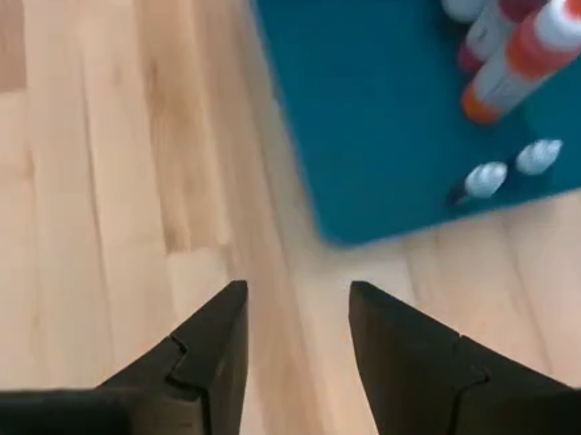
In camera coordinates, the surface at x=139, y=268 has a depth of 11.2 inches.
The straight-line distance between the surface at x=311, y=30 and the surface at x=75, y=92 is 7.3 inches.
In this image, the depth of the surface at x=245, y=136 is roughly 12.2 inches.
Looking through the camera, the surface at x=213, y=115 is about 12.4 inches away.
